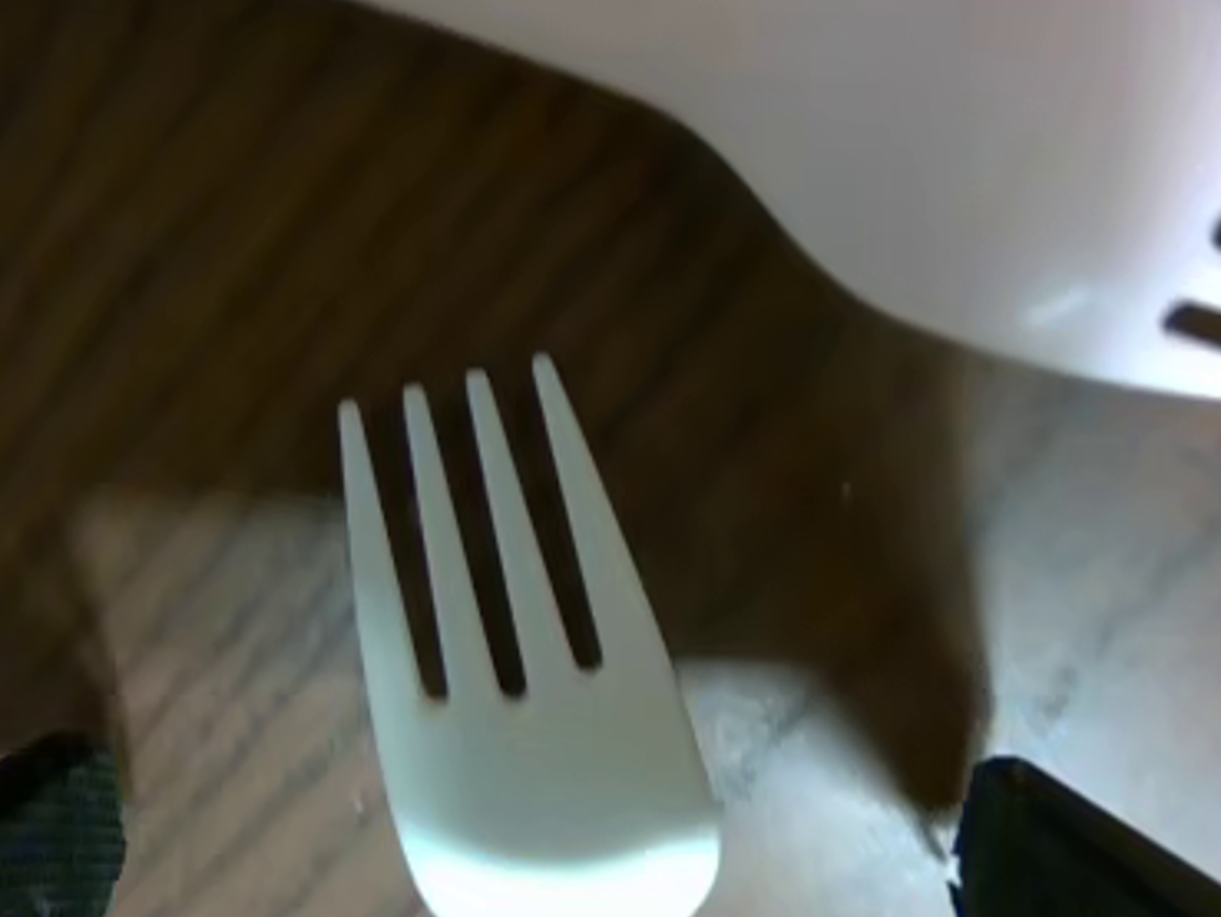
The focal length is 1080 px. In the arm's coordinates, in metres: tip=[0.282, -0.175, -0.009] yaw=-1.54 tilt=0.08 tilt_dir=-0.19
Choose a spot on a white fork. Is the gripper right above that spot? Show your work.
White fork: pixel (550, 802)
Where the gripper would land: (527, 833)
Error right in the picture ≈ 0.002 m
Error up in the picture ≈ 0.005 m
Picture right, in the arm's axes = (cos(yaw), sin(yaw)) = (cos(-1.54), sin(-1.54)) = (0.031, -1.000)
Picture up, in the arm's axes = (-sin(yaw), cos(yaw)) = (1.000, 0.031)
Move = error right × picture right + error up × picture up = 0.002 × (0.031, -1.000) + 0.005 × (1.000, 0.031) = (0.005, -0.002) m
Goal = tip + move = (0.282, -0.175) + (0.005, -0.002) = (0.287, -0.177) m
Length of the move = √(0.005² + (-0.002)²) = 0.005 m
Lined up (within 0.02 m)? 0.005 < 0.02, so yes
